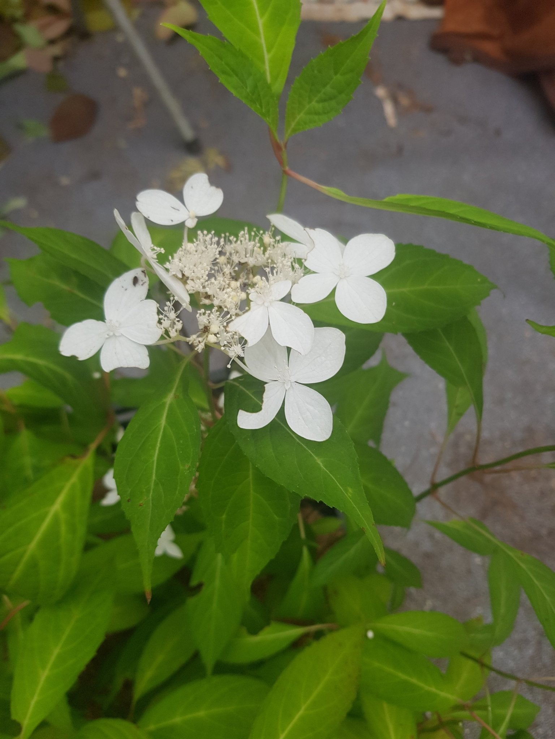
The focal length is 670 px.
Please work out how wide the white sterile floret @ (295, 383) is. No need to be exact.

3 cm

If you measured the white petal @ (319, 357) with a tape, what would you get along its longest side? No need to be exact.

2 cm

